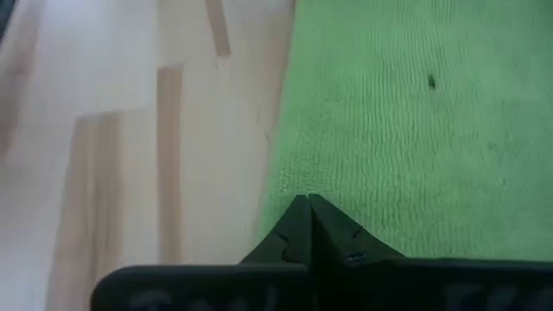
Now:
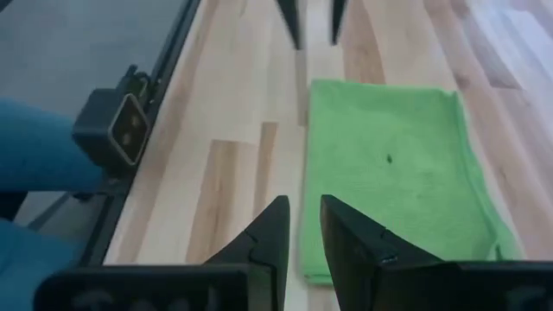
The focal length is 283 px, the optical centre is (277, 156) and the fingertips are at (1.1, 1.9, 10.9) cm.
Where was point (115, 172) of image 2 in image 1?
out of view
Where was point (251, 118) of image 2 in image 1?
[139, 69]
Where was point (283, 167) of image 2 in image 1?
[199, 128]
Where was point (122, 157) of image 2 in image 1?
out of view
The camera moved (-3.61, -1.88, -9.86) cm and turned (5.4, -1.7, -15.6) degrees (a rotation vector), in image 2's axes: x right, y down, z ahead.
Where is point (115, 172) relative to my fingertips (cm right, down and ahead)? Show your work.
Same point in image 1: out of view, so can't triangulate
Estimated depth ≈ 21.4 cm
Right of the camera ≈ -12.4 cm
Down from the camera ≈ 1.2 cm
Offset = (right, down, depth) - fingertips = (-12.4, 1.2, 21.4) - (1.1, 1.9, 10.9) = (-13.5, -0.7, 10.5) cm
Is that point where the fingertips would close? no
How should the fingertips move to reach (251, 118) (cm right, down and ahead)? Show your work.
Same point in image 1: (139, 69)
Lens distortion: small
Without the rotation = (139, 69) rotated by (-5.4, 1.7, 15.6) degrees = (177, 67)
Parallax in x = 177 - 251 = -74 px
Pixels from centre = 177 - 277 = -100 px
Depth = (focal length · move right - pixels from centre · move ahead) / parallax = (283 · (-3.61) - (-100) · (-9.86)) / (-74) = (-1021.63 - 986) / (-74) = -2007.63 / (-74) = 27.1 cm
Right of the camera = (x - centre x) · depth / focal length = (251 - 277) · 27.1 / 283 = -2.5 cm
Down from the camera = (y - centre y) · depth / focal length = (118 - 156) · 27.1 / 283 = -3.6 cm
Offset = (right, down, depth) - fingertips = (-2.5, -3.6, 27.1) - (1.1, 1.9, 10.9) = (-3.6, -5.5, 16.2) cm
Is that point where the fingertips would close? no
